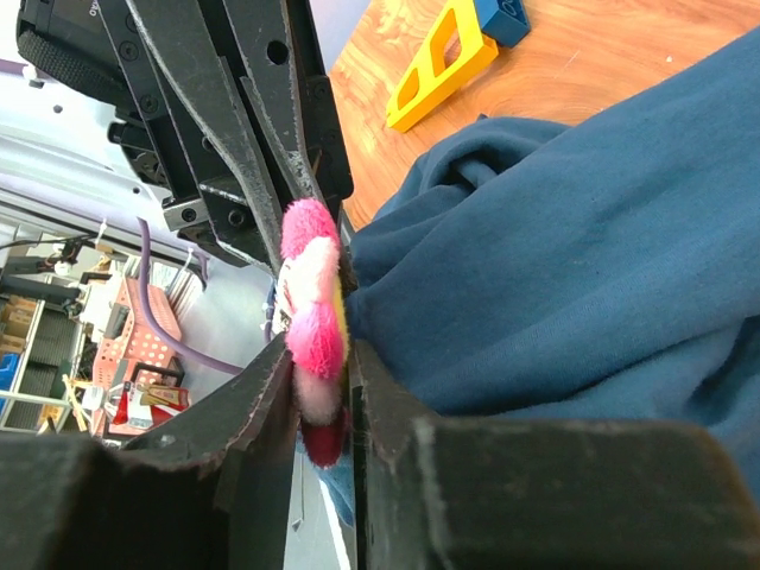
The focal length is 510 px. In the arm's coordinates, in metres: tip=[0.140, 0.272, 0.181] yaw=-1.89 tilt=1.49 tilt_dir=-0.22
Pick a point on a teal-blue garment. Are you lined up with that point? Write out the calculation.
Teal-blue garment: at (602, 264)
Spot straight below the gripper: (603, 432)
Gap right in the image ≈ 0.061 m
Gap up in the image ≈ 0.017 m
Image right, in the arm's axes = (cos(yaw), sin(yaw)) = (cos(-1.89), sin(-1.89)) = (-0.314, -0.949)
Image up, in the arm's axes = (-sin(yaw), cos(yaw)) = (0.949, -0.314)
Move = gap right · image right + gap up · image up = 0.061 · (-0.314, -0.949) + 0.017 · (0.949, -0.314) = (-0.003, -0.063) m
New position = tip + move = (0.140, 0.272) + (-0.003, -0.063) = (0.137, 0.209) m
Length of the move = √((-0.003)² + (-0.063)²) = 0.063 m
Lined up (within 0.02 m)? 0.063 ≥ 0.02, so no
